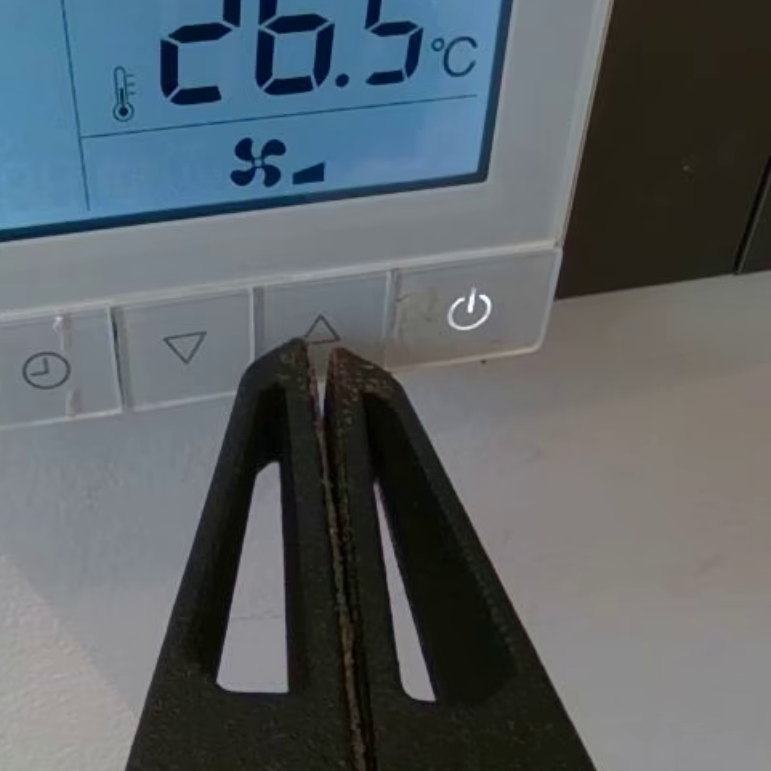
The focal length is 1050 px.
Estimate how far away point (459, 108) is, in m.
0.11
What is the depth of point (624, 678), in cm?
20.4
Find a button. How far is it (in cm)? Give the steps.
Pixel: (186, 340)
Edge pixels: (123, 359), (252, 342)
Size in the image = √((252 - 123)² + (359 - 342)²) = 130 px
Physical size ≈ 1.5 cm
Distance from the camera = focal length · physical size / size in the image = 1050 · 1.5 / 130 = 12.1 cm
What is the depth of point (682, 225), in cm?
13.8
